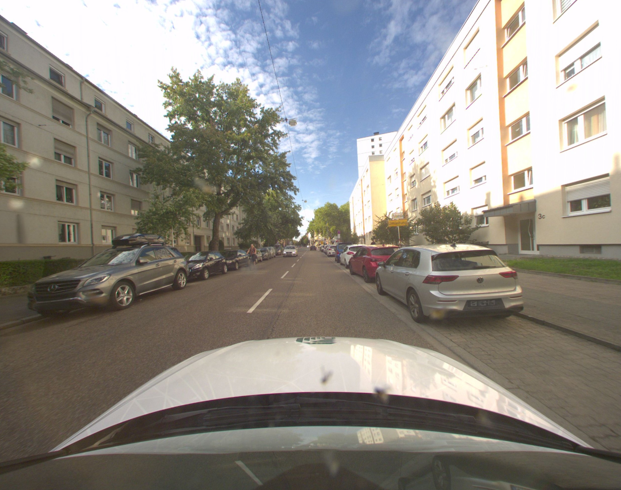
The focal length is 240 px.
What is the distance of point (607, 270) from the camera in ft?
22.4

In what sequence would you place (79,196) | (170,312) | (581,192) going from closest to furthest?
(170,312)
(581,192)
(79,196)

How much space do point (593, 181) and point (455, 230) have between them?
276 inches

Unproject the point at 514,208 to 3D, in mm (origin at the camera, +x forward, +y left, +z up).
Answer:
(11625, -9897, 1744)

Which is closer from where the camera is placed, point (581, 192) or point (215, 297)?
point (215, 297)

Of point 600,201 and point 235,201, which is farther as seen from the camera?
point 235,201

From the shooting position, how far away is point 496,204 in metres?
14.3

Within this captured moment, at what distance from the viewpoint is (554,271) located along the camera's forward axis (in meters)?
7.77

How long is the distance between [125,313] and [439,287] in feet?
23.7

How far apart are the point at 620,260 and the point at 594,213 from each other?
6.95ft

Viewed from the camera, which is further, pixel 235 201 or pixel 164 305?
pixel 235 201

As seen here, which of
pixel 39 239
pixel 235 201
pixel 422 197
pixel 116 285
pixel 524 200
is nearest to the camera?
pixel 116 285

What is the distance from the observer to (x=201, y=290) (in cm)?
903

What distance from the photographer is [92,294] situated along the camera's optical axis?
586 centimetres

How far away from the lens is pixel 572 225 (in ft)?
32.6

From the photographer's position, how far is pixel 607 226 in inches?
342

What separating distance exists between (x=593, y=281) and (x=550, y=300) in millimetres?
3094

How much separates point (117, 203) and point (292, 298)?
24860 millimetres

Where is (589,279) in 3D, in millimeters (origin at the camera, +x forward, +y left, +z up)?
(6740, -7879, -968)

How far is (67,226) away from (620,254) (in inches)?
1235

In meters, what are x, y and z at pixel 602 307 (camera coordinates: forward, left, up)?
(4.40, -5.41, -1.14)

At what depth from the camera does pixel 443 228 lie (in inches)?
650

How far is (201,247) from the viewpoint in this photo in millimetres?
41389
